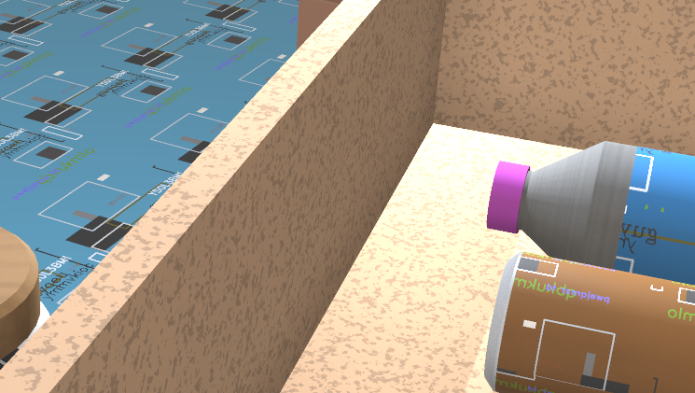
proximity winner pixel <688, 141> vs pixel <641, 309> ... Pixel <641, 309>
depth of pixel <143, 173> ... 261.2 cm
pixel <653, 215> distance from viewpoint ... 50.9 cm
